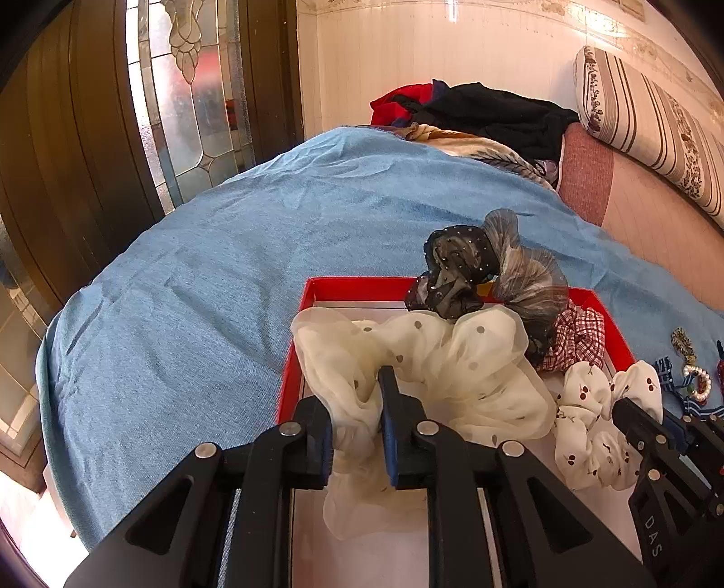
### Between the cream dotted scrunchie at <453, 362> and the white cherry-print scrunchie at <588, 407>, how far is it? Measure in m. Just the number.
0.096

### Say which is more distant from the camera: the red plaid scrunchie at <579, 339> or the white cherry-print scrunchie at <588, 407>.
red plaid scrunchie

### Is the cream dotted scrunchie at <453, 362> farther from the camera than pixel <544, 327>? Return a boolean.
False

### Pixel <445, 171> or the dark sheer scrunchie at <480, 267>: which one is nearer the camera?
dark sheer scrunchie at <480, 267>

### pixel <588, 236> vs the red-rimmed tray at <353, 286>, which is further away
pixel <588, 236>

